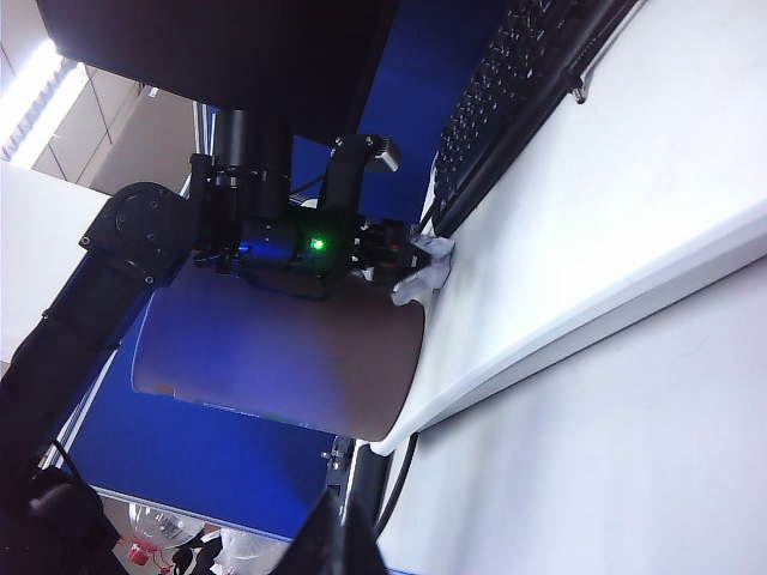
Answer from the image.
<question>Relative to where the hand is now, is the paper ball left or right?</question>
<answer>I'd say right.</answer>
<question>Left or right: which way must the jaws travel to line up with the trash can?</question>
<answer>Left for the trash can.</answer>
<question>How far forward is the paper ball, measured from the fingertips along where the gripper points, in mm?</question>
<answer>The paper ball is 395 mm ahead.</answer>
